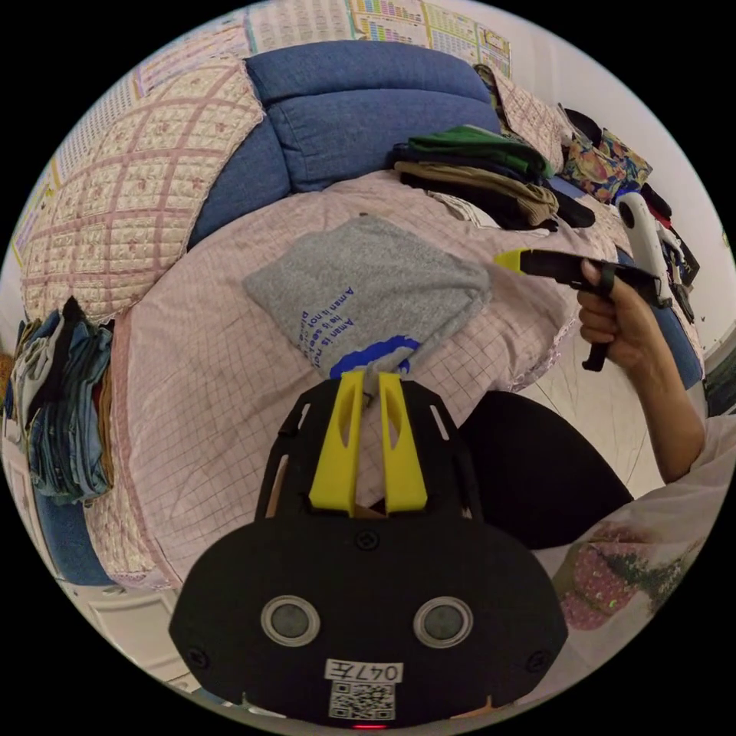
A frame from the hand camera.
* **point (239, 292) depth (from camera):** 54 cm
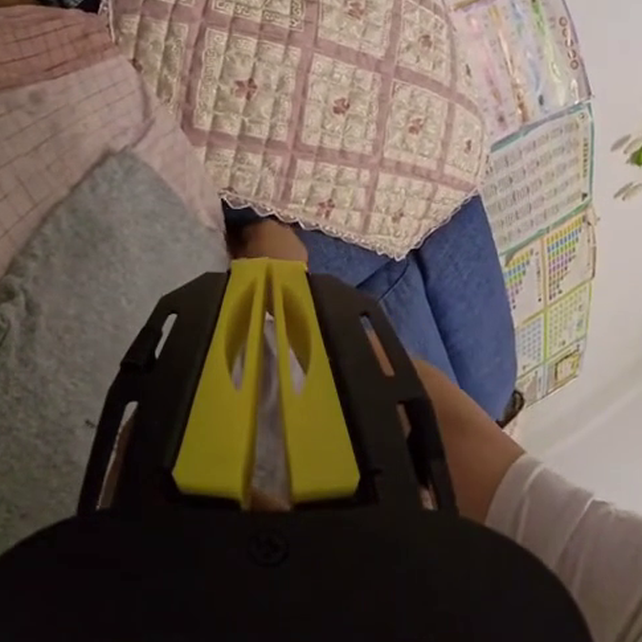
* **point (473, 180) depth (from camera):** 125 cm
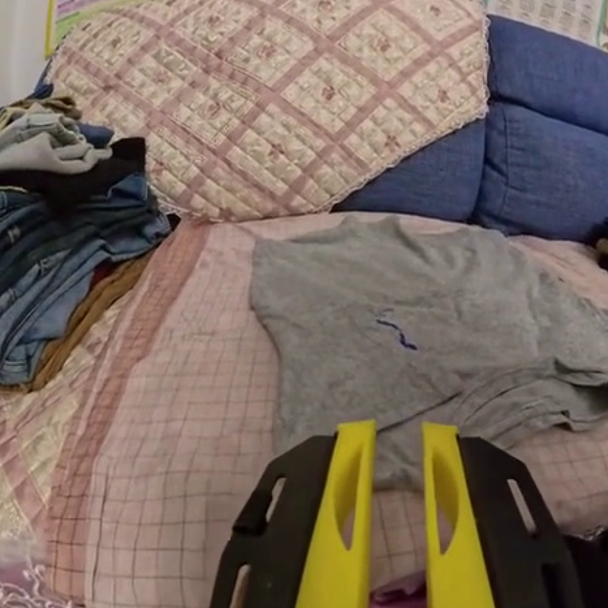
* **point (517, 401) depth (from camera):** 48 cm
